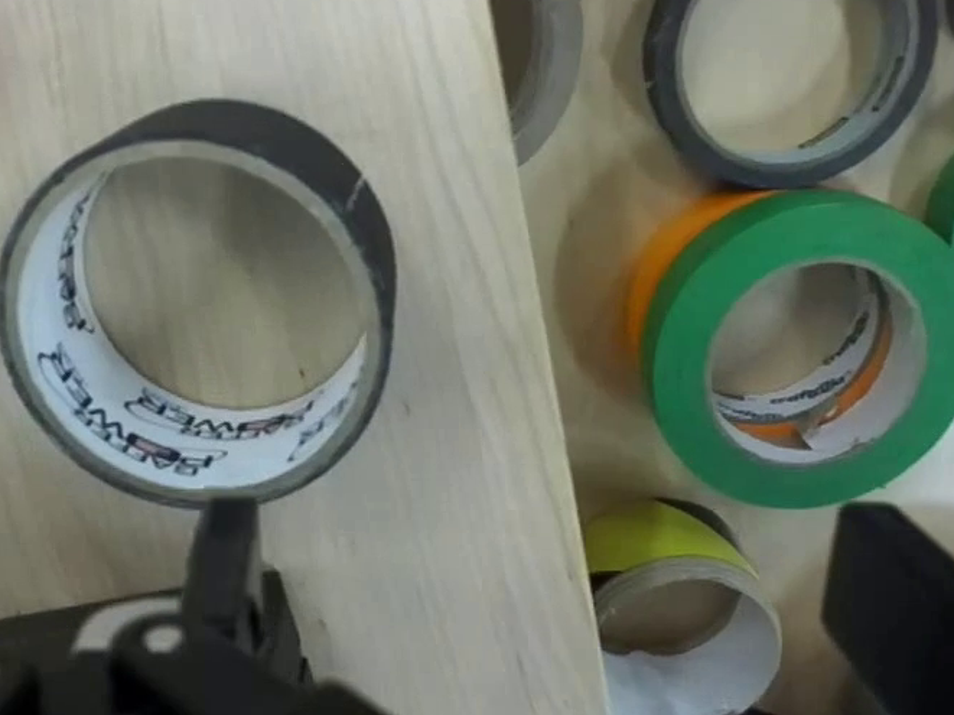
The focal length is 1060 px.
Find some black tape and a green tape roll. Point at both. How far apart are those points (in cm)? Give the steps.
Black tape: at (769, 171), depth ≈ 38.4 cm
Green tape roll: at (801, 228), depth ≈ 36.5 cm
Difference across the image ≈ 2.5 cm
Depth difference = 38.4 - 36.5 = 1.9 cm
Total distance = √(difference across the image² + depth difference²) = √(2.5² + 1.9²) = 3.1 cm
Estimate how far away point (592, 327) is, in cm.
43.4
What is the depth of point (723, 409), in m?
0.43
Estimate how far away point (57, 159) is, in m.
0.27
